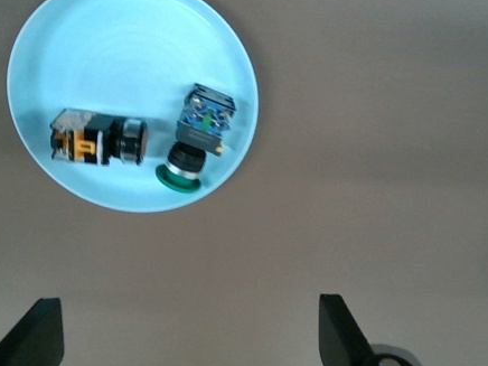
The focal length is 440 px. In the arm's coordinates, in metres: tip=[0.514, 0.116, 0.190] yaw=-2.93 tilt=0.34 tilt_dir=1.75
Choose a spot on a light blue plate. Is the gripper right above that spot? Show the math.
Light blue plate: at (118, 47)
Where the gripper would land: (207, 128)
Offset right in the picture ≈ -0.066 m
Offset up in the picture ≈ 0.054 m
Picture right, in the arm's axes = (cos(yaw), sin(yaw)) = (cos(-2.93), sin(-2.93)) = (-0.978, -0.210)
Picture up, in the arm's axes = (-sin(yaw), cos(yaw)) = (0.210, -0.978)
Move = offset right × picture right + offset up × picture up = -0.066 × (-0.978, -0.210) + 0.054 × (0.210, -0.978) = (0.076, -0.039) m
Target = tip + move = (0.514, 0.116) + (0.076, -0.039) = (0.590, 0.077) m
Length of the move = √(0.076² + (-0.039)²) = 0.085 m
Lined up (within 0.02 m)? 0.085 ≥ 0.02, so no
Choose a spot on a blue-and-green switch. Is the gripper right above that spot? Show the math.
Blue-and-green switch: at (198, 135)
Where the gripper would land: (207, 128)
Offset right in the picture ≈ -0.007 m
Offset up in the picture ≈ -0.006 m
Picture right, in the arm's axes = (cos(yaw), sin(yaw)) = (cos(-2.93), sin(-2.93)) = (-0.978, -0.210)
Picture up, in the arm's axes = (-sin(yaw), cos(yaw)) = (0.210, -0.978)
Move = offset right × picture right + offset up × picture up = -0.007 × (-0.978, -0.210) + (-0.006) × (0.210, -0.978) = (0.006, 0.007) m
Target = tip + move = (0.514, 0.116) + (0.006, 0.007) = (0.520, 0.123) m
Length of the move = √(0.006² + 0.007²) = 0.009 m
Lined up (within 0.02 m)? 0.009 < 0.02, so yes
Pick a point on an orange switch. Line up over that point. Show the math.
Orange switch: at (96, 140)
Where the gripper would land: (207, 128)
Offset right in the picture ≈ -0.081 m
Offset up in the picture ≈ -0.005 m
Picture right, in the arm's axes = (cos(yaw), sin(yaw)) = (cos(-2.93), sin(-2.93)) = (-0.978, -0.210)
Picture up, in the arm's axes = (-sin(yaw), cos(yaw)) = (0.210, -0.978)
Move = offset right × picture right + offset up × picture up = -0.081 × (-0.978, -0.210) + (-0.005) × (0.210, -0.978) = (0.078, 0.022) m
Target = tip + move = (0.514, 0.116) + (0.078, 0.022) = (0.592, 0.138) m
Length of the move = √(0.078² + 0.022²) = 0.081 m
Lined up to begin with (within 0.02 m)? 0.081 ≥ 0.02, so no
